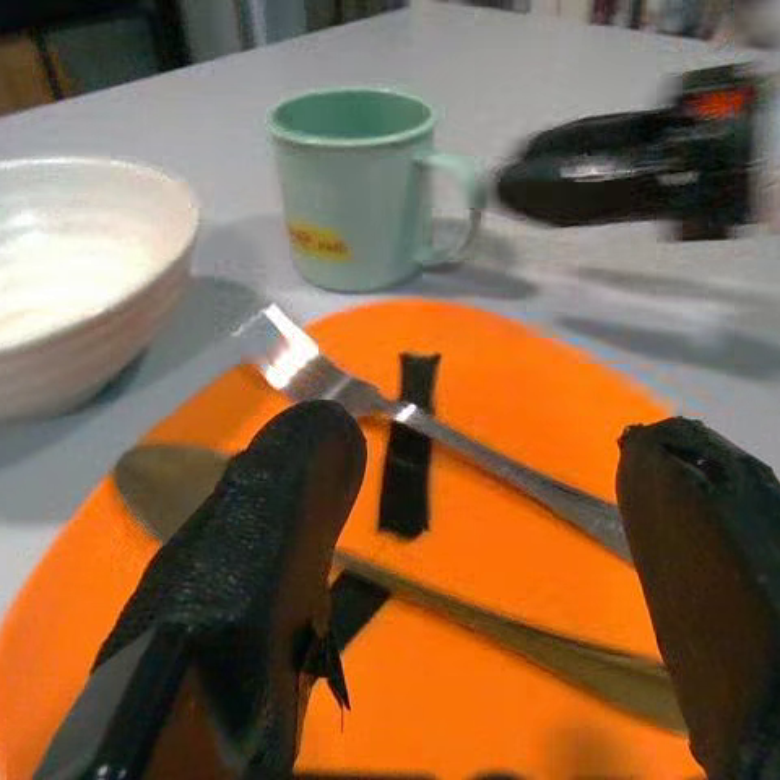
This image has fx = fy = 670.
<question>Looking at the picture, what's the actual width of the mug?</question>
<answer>9.5 cm.</answer>
